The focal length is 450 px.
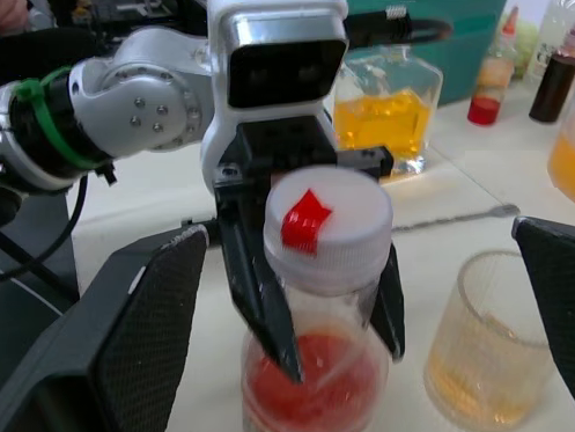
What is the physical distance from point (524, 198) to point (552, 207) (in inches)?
1.11

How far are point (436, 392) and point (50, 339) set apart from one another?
27.8 cm

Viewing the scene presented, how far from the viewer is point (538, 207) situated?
0.448m

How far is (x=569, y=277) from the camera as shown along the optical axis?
7.9cm

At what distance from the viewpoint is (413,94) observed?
423 millimetres

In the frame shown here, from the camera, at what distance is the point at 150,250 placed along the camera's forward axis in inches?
3.15

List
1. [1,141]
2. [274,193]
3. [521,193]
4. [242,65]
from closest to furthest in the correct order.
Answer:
1. [274,193]
2. [242,65]
3. [1,141]
4. [521,193]

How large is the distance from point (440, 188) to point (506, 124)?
19.4cm

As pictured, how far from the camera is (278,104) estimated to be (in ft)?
0.616

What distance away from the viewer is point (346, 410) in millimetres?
160

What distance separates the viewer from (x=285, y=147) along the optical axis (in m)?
0.189

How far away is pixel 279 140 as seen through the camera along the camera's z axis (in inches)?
7.47

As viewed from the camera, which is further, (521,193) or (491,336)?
(521,193)

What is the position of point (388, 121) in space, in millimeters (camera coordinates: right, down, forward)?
(97, -91, 427)

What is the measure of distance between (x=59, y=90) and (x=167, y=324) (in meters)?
0.232

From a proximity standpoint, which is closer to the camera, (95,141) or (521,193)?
(95,141)

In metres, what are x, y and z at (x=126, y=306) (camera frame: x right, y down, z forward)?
(-0.023, 0.013, 0.067)

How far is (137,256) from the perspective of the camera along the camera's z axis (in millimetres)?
79

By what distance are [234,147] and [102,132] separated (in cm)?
11.0

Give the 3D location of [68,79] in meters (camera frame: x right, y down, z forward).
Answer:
(-0.125, -0.078, 0.266)

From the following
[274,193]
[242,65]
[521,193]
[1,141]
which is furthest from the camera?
[521,193]

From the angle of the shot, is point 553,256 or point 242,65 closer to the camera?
point 553,256

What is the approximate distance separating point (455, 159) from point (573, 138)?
122 mm
